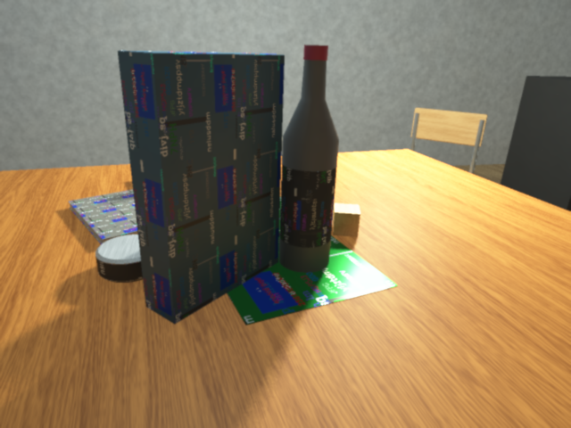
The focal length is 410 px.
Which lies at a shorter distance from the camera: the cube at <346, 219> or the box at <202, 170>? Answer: The box, by the look of it.
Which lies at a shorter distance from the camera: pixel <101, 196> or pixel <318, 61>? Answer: Pixel <318, 61>, by the look of it.
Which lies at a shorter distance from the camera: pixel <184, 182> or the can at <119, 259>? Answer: Pixel <184, 182>, by the look of it.
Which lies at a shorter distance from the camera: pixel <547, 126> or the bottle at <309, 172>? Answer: The bottle at <309, 172>, by the look of it.
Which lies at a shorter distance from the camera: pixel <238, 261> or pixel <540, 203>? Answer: Pixel <238, 261>, by the look of it.
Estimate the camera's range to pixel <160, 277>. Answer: About 457 millimetres from the camera.
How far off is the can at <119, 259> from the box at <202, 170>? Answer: The distance is about 189 millimetres.
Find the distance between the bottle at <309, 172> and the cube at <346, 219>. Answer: Just about 192 millimetres.
